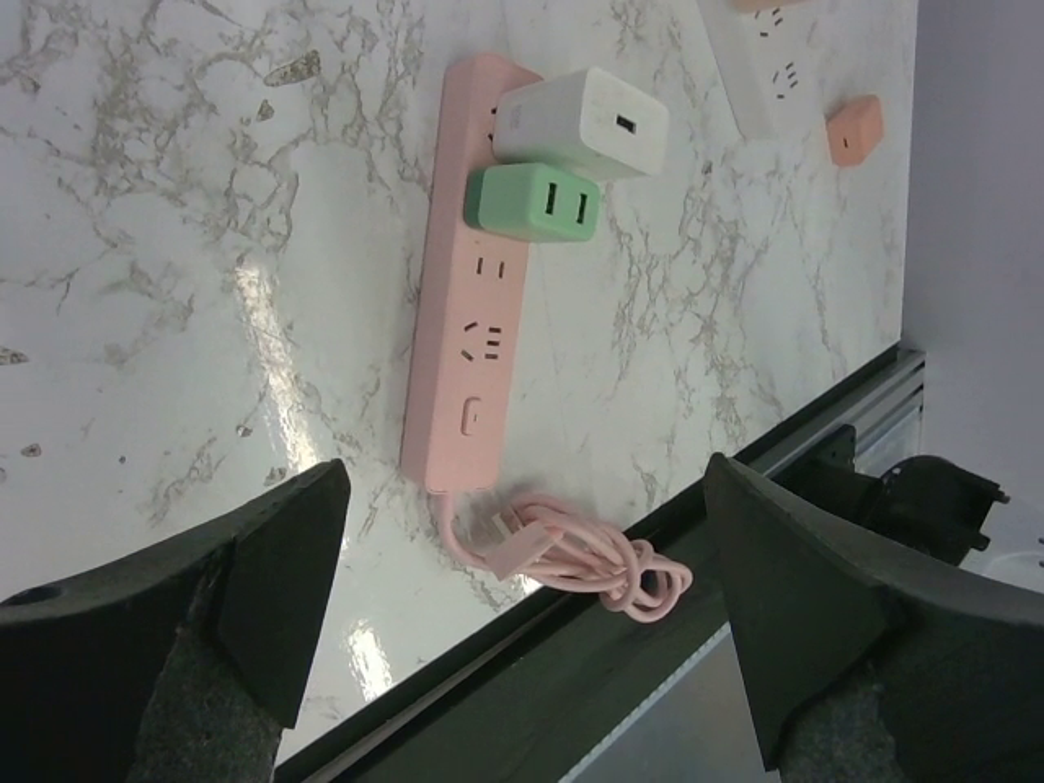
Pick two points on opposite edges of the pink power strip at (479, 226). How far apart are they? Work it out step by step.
True size ≈ 20.0 cm
Opposite edges: (448, 491), (499, 57)
Size in pixels = √((499 − 448)² + (491 − 57)²) = 437 px
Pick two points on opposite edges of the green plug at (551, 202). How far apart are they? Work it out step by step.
True size ≈ 5.9 cm
Opposite edges: (465, 202), (599, 202)
Size in pixels = 599 − 465 = 134 px
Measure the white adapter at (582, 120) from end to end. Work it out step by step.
True size ≈ 7.5 cm
Opposite edges: (500, 104), (666, 137)
Size in pixels = √((666 − 500)² + (137 − 104)²) = 169 px
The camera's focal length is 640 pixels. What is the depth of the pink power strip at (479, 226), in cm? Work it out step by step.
Depth = focal length × true size ÷ size in pixels = 640 × 20.0 ÷ 437 = 29.3 cm
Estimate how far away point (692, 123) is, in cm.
41.8
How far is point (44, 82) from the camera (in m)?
0.20
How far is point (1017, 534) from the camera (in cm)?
46.8
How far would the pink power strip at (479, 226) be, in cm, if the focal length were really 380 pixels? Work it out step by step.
Depth = focal length × true size ÷ size in pixels = 380 × 20.0 ÷ 437 = 17.4 cm
